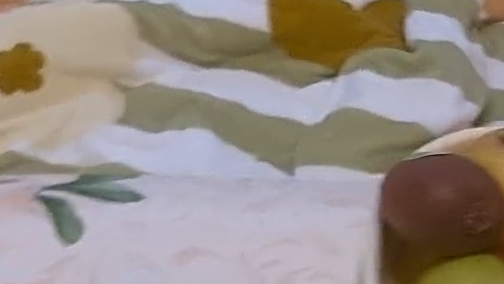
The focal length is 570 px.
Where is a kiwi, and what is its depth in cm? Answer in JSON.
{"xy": [443, 204], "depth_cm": 21.7}
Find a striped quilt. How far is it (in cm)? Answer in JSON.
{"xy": [197, 4], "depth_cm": 66.3}
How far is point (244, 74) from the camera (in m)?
0.643
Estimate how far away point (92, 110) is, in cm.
60.4
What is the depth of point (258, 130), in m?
0.582
